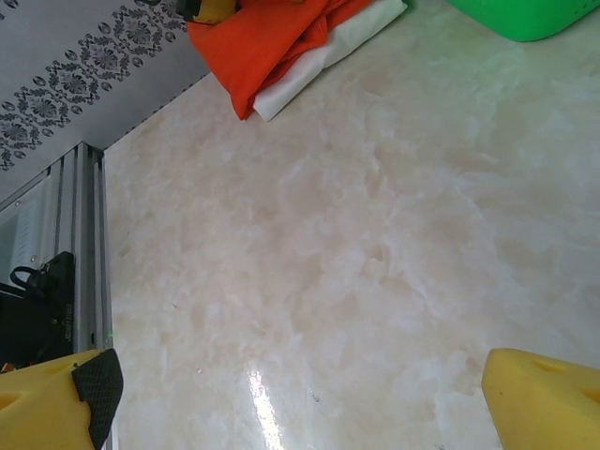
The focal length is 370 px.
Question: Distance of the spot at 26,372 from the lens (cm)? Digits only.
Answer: 7.7

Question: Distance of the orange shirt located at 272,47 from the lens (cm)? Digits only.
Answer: 36.1

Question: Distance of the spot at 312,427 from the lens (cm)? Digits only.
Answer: 24.0

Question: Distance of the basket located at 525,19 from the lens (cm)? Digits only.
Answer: 27.2

